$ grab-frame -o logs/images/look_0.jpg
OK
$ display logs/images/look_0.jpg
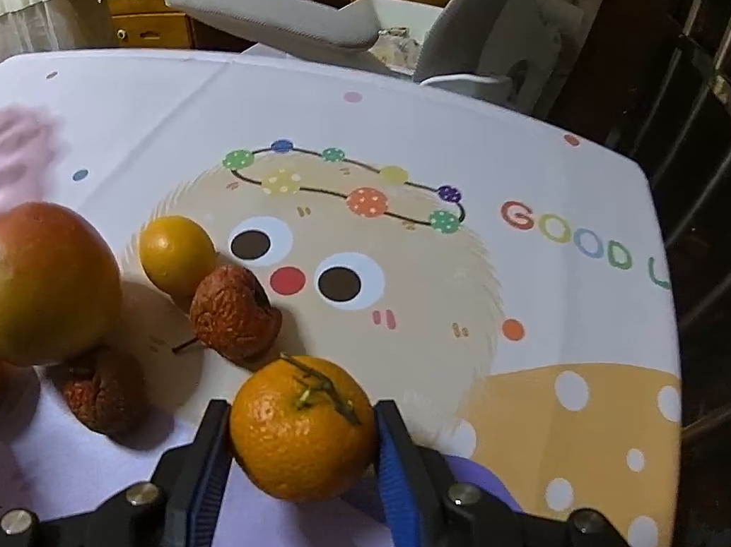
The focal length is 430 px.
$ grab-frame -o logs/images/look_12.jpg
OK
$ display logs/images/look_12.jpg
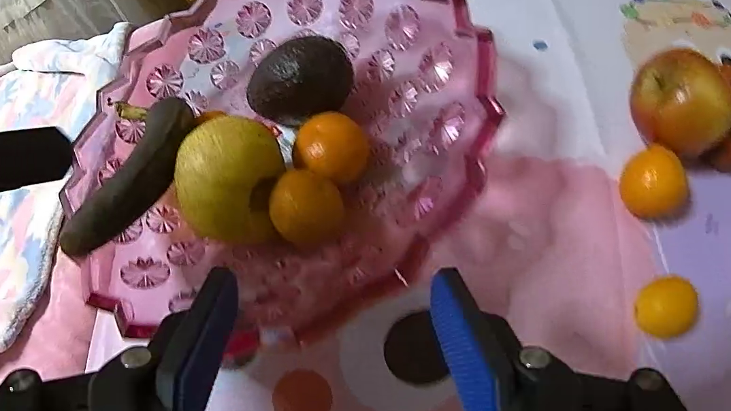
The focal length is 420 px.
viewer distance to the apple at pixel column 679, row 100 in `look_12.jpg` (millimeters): 158
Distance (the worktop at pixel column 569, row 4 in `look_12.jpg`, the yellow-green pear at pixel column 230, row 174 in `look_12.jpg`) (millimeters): 287
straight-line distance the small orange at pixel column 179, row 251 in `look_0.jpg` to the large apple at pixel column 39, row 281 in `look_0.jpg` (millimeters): 57
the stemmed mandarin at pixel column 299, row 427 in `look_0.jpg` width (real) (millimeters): 37
